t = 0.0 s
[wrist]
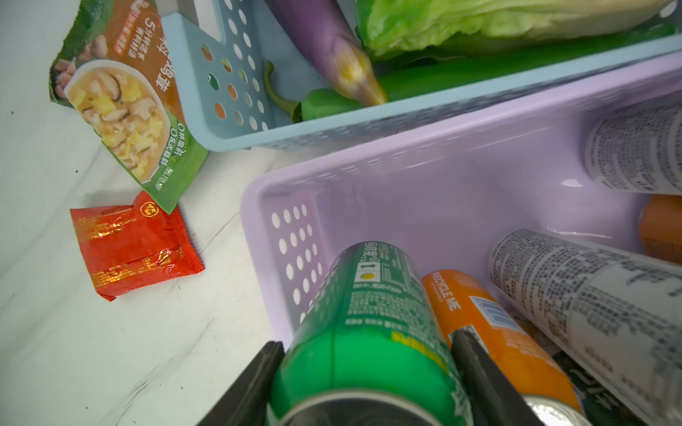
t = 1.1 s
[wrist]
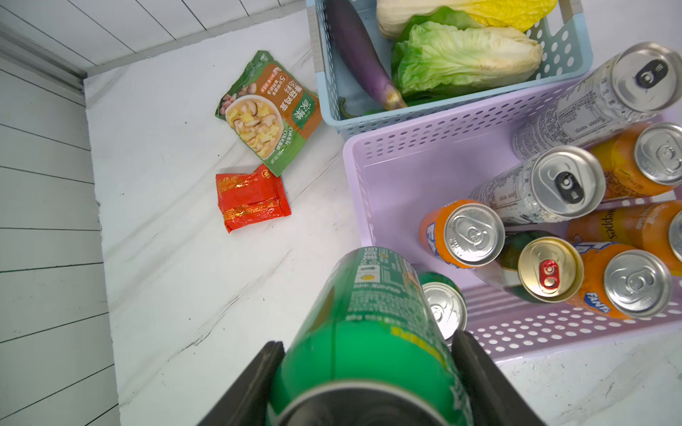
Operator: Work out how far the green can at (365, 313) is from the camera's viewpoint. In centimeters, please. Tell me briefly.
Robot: Estimated at 7.2 centimeters.
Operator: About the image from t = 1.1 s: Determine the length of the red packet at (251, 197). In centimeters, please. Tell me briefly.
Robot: Looks like 9.4 centimeters.
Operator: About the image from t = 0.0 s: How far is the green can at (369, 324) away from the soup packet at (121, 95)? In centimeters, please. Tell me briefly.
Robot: About 25.6 centimeters apart.
